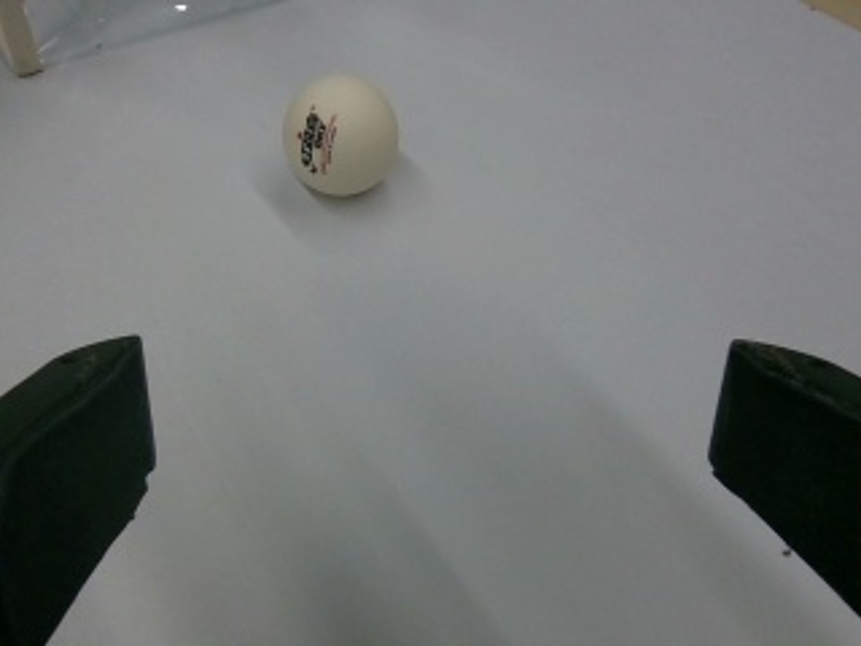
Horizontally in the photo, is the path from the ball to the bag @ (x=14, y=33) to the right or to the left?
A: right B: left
B
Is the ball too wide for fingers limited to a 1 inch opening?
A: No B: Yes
B
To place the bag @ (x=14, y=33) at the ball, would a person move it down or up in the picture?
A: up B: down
B
